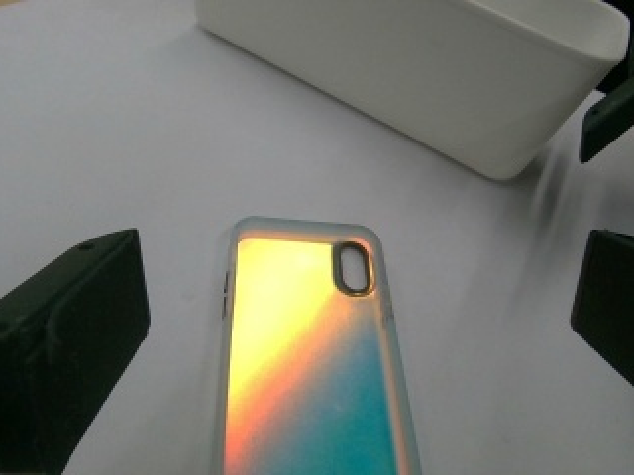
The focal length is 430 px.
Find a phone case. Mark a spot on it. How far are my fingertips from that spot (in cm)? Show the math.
Where the fingertips would meet: pixel (351, 245), depth ≈ 11.2 cm
Phone case: pixel (310, 347), depth ≈ 18.5 cm
Ahead = object depth - fingertip depth = 18.5 - 11.2 = 7.3 cm
Right of the fingertips ≈ -1.1 cm
Down from the fingertips ≈ 4.5 cm
Distance = sqrt(ahead^2 + right^2 + down^2) = sqrt(7.3^2 + (-1.1)^2 + 4.5^2) = 8.6 cm
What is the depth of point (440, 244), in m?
0.239
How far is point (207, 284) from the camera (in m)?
0.193
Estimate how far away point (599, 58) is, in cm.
20.7
